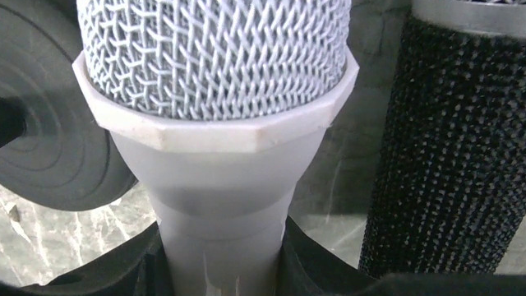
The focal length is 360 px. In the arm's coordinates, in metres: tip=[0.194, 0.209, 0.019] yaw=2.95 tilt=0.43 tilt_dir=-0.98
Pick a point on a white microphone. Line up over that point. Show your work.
White microphone: pixel (215, 53)
Where the gripper would land: (236, 195)
Error right in the picture ≈ 0.019 m (measured in the arm's xy plane; from this camera angle, the point appears left of the landing spot)
Error up in the picture ≈ 0.079 m
Picture right, in the arm's axes = (cos(yaw), sin(yaw)) = (cos(2.95), sin(2.95)) = (-0.982, 0.190)
Picture up, in the arm's axes = (-sin(yaw), cos(yaw)) = (-0.190, -0.982)
Move = error right × picture right + error up × picture up = 0.019 × (-0.982, 0.190) + 0.079 × (-0.190, -0.982) = (-0.034, -0.074) m
Target = tip + move = (0.194, 0.209) + (-0.034, -0.074) = (0.160, 0.135) m
Length of the move = √((-0.034)² + (-0.074)²) = 0.081 m
Lined up already (within 0.02 m)? 0.081 ≥ 0.02, so no
